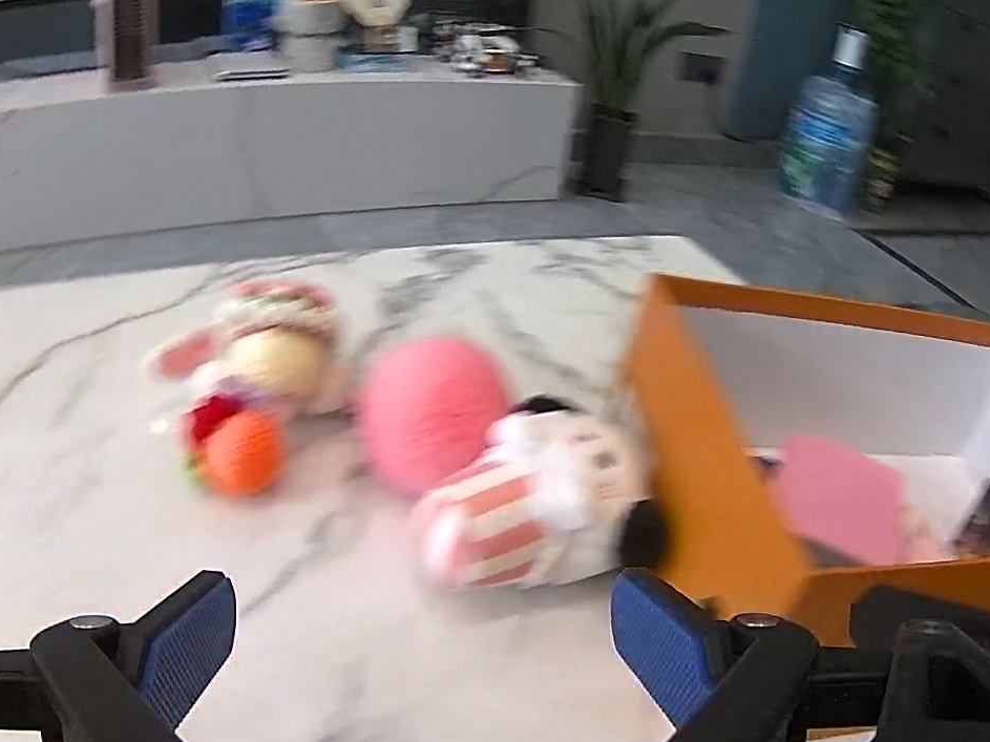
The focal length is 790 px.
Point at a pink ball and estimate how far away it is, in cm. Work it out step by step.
Position in the image: (432, 400)
Endpoints: (366, 448), (497, 362)
Span in pixels = √((497 − 366)² + (448 − 362)²) = 157 px
Actual span ≈ 7.7 cm
Depth = focal length × actual span / span in pixels = 790 × 7.7 / 157 = 38.7 cm
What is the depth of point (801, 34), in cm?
210.0
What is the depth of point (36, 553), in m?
0.343
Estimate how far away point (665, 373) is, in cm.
35.9
